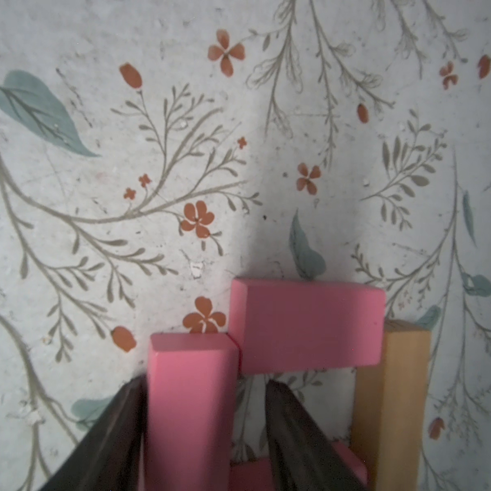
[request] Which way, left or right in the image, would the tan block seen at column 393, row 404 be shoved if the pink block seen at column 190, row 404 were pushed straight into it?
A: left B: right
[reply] B
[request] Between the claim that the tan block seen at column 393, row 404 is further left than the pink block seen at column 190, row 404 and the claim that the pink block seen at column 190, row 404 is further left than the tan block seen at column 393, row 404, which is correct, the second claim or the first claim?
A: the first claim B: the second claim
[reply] B
